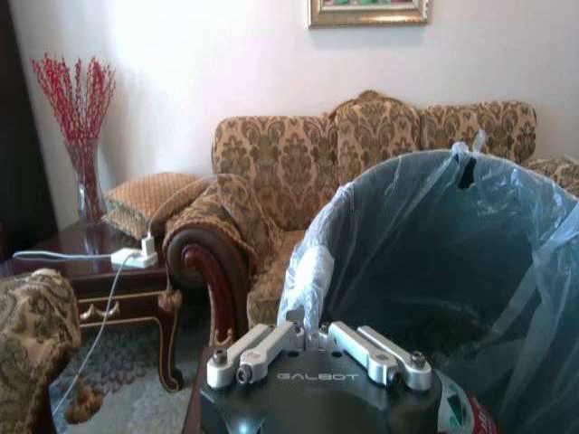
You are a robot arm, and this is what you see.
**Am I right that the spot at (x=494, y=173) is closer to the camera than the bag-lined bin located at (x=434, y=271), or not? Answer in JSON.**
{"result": true}

